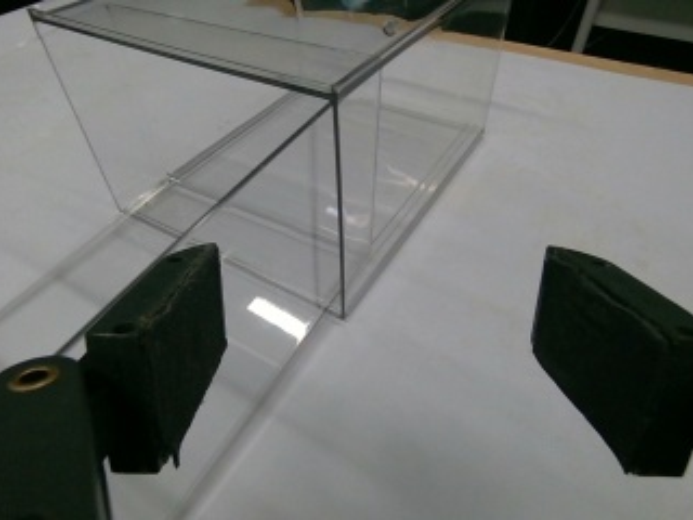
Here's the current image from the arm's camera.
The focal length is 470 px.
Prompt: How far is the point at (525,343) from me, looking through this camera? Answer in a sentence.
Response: The distance from the camera to the point at (525,343) is 0.212 metres.

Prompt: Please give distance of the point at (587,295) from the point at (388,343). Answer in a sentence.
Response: The distance of the point at (587,295) from the point at (388,343) is about 0.135 metres.

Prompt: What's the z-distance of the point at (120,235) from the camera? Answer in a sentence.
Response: The estimated depth of the point at (120,235) from the camera is 0.266 metres.

